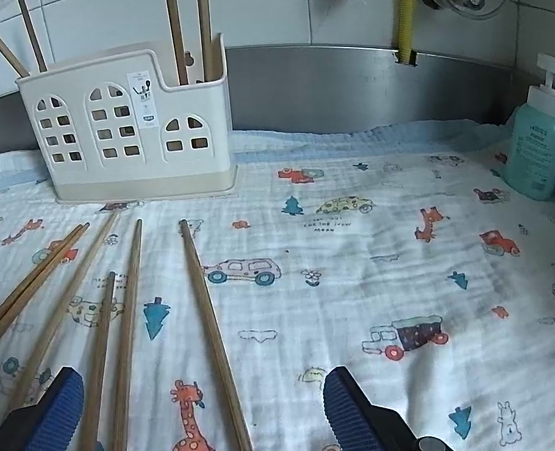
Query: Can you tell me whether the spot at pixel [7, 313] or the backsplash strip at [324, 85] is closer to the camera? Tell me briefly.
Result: The spot at pixel [7, 313], by the look of it.
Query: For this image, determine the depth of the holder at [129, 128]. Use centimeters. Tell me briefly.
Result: Depth: 30.0 cm.
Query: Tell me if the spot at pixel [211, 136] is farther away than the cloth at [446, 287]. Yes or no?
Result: yes
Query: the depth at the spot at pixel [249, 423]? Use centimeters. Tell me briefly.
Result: Roughly 16.4 cm from the viewpoint.
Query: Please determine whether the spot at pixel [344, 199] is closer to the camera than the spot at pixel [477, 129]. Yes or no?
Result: yes
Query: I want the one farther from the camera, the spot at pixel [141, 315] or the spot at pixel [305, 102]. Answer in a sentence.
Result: The spot at pixel [305, 102] sits farther back.
